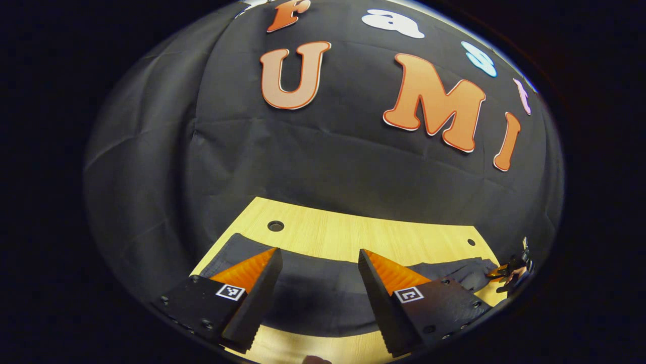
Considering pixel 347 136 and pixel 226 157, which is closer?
pixel 347 136

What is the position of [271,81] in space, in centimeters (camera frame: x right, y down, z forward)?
(-17.7, -41.0, 42.4)

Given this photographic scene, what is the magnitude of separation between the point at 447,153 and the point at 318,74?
1.730 feet

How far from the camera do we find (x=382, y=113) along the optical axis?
1.396ft

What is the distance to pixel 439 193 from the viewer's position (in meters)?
0.54

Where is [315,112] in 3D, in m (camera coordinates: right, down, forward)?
(-0.025, -0.269, 0.473)

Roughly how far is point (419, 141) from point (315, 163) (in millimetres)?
374

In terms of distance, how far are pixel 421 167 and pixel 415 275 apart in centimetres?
51.9

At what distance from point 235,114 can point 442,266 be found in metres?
0.94

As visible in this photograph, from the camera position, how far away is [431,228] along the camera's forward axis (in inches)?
23.96

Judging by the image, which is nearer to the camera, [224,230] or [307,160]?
[307,160]

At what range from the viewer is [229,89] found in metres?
0.43

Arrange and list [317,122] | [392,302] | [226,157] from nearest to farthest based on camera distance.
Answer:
[392,302]
[317,122]
[226,157]

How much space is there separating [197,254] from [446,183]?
4.231ft

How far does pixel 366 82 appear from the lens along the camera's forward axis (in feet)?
1.24

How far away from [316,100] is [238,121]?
313 millimetres

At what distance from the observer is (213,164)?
615mm

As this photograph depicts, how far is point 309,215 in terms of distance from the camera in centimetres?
61.2

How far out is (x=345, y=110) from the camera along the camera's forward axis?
1.468ft

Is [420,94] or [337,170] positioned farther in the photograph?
[337,170]

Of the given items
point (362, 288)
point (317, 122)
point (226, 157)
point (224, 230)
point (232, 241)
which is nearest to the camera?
point (362, 288)

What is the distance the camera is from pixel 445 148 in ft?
1.41

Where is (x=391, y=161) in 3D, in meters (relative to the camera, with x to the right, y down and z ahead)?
(0.232, -0.098, 0.509)
